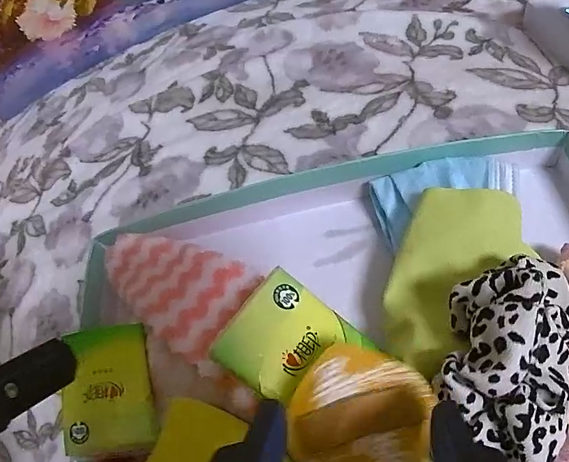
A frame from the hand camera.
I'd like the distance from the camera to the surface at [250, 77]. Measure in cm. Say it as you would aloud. thirty-four centimetres
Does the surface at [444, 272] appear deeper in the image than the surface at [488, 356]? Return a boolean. true
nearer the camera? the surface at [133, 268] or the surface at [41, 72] the surface at [133, 268]
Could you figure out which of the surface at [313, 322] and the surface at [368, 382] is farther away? the surface at [313, 322]
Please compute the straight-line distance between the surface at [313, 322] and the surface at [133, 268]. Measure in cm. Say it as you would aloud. twelve centimetres
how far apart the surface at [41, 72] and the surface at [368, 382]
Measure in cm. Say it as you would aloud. fifty-four centimetres
